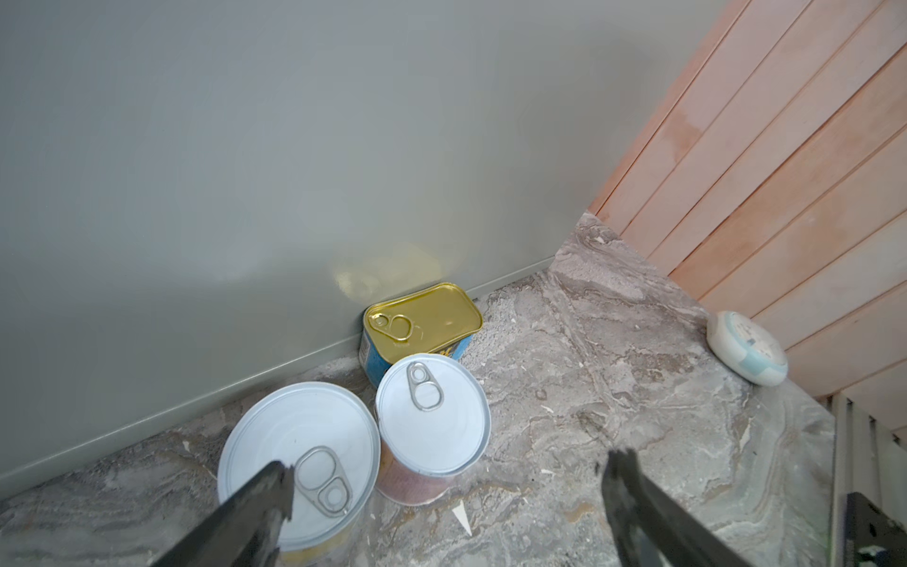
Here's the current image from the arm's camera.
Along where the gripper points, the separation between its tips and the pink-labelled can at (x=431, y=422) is 8.0cm.
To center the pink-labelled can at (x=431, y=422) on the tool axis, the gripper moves 0.6cm left and 6.7cm down.
